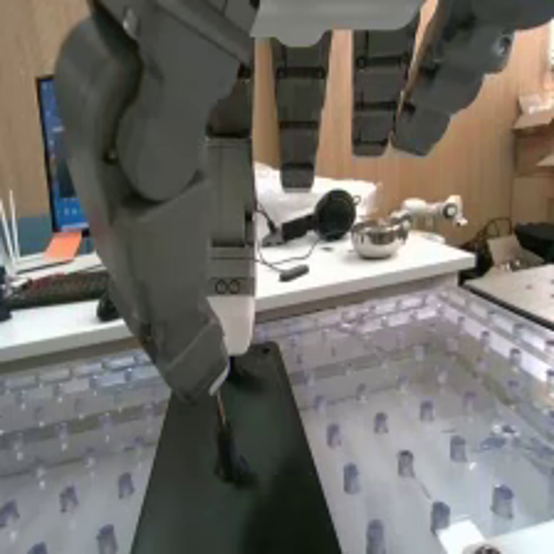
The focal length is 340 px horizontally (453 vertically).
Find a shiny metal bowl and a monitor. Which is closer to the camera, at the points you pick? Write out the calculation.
Shiny metal bowl: at (377, 238), depth ≈ 67.7 cm
Monitor: at (65, 211), depth ≈ 88.5 cm
Compare the depths: 67.7 < 88.5
Closer: shiny metal bowl
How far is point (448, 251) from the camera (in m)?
0.677
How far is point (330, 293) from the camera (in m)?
0.597
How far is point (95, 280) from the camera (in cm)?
78.0
